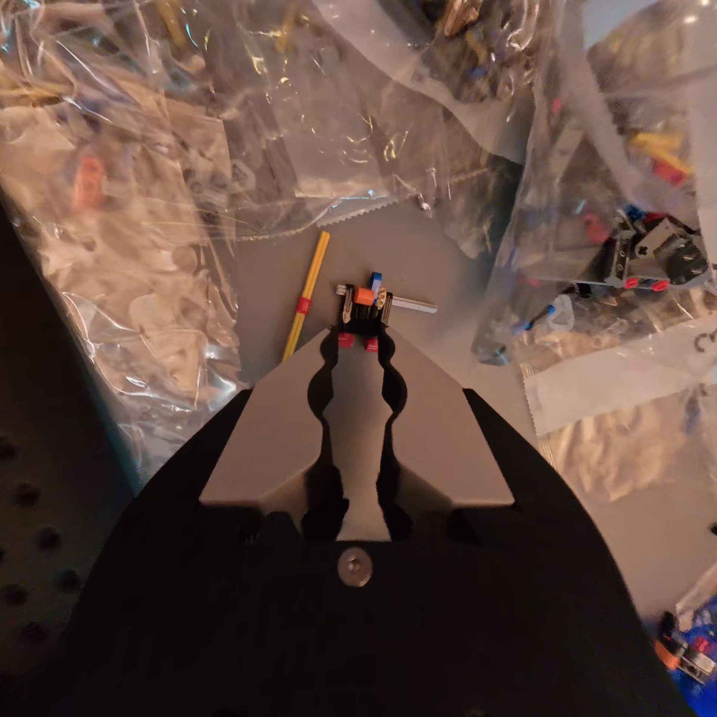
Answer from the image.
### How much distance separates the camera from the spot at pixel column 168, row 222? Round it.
5 in or so.

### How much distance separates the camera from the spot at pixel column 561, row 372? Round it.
7 in or so.

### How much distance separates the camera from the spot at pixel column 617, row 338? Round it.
7 in or so.

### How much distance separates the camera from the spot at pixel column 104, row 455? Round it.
6 in or so.

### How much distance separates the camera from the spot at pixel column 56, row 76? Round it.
4 in or so.

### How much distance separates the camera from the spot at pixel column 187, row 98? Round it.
5 in or so.

